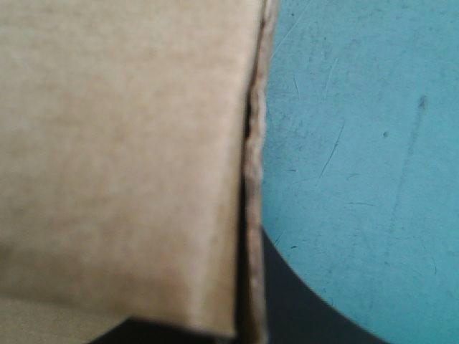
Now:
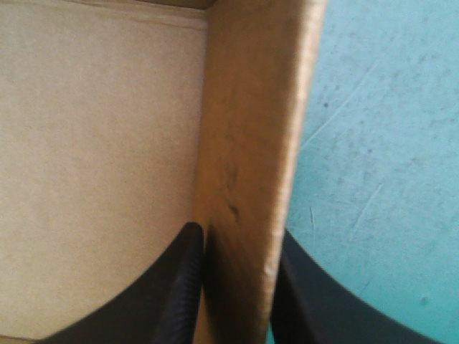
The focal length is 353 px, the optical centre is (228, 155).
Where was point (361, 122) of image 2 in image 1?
[316, 21]
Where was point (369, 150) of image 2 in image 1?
[324, 38]
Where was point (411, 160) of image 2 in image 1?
[352, 41]
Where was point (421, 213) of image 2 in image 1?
[366, 74]
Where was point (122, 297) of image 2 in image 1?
on the gripper
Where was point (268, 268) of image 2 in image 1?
moved
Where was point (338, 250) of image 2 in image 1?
[317, 106]
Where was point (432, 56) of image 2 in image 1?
out of view
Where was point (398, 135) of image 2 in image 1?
[340, 26]
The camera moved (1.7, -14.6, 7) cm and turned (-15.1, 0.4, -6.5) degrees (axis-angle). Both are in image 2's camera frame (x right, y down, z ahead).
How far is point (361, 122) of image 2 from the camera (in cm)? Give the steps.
Same point in image 1: (316, 21)
Lens distortion: small
Corrected for the turn = (316, 21) rotated by (15.1, -0.4, 6.5) degrees = (349, -86)
Shift in y = -86 - 122 = -208 px
Pixels from centre = -86 - 155 = -241 px
Depth = (focal length * move down - pixels from centre * move ahead) / shift = (353 * (-14.6) - (-241) * 7) / (-208) = (-5153.8 - (-1687)) / (-208) = -3466.8 / (-208) = 16.7 cm
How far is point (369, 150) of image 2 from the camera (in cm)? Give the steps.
Same point in image 1: (324, 38)
Lens distortion: small
Corrected for the turn = (324, 38) rotated by (15.1, -0.4, 6.5) degrees = (354, -64)
Shift in y = -64 - 150 = -214 px
Pixels from centre = -64 - 155 = -219 px
Depth = (focal length * move down - pixels from centre * move ahead) / shift = (353 * (-14.6) - (-219) * 7) / (-214) = (-5153.8 - (-1533)) / (-214) = -3620.8 / (-214) = 16.9 cm
